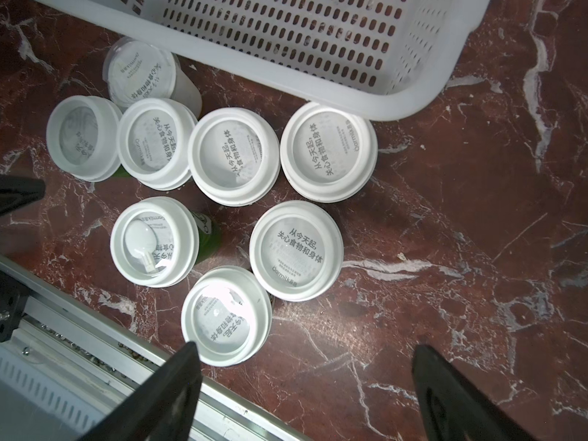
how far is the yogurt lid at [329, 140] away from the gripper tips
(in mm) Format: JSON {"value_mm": 140}
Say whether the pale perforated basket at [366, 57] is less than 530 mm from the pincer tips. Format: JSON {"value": true}
